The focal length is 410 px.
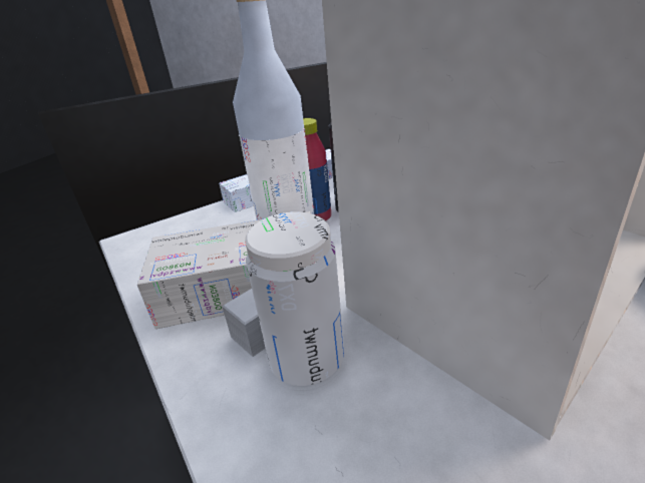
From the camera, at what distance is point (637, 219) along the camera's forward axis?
1.529ft

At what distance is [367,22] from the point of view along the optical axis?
257mm

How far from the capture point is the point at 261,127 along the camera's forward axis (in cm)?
44.4

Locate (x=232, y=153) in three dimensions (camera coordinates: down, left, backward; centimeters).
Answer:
(-19.7, 20.2, -92.0)

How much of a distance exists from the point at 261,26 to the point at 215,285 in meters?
0.27

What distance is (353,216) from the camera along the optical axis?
0.36 metres

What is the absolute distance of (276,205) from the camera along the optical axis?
495 mm

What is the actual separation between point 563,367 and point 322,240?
0.18 meters

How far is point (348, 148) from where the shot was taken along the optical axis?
0.32 m

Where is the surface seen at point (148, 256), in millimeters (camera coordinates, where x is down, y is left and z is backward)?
(14, 181, -443)

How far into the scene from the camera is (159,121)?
2.665 feet

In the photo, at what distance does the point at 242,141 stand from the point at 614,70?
0.38 m

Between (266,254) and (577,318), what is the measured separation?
20.0cm

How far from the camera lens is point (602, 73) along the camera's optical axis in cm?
17.1

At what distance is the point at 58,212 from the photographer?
2166 mm

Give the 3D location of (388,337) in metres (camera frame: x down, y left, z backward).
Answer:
(0.092, -0.064, -0.392)
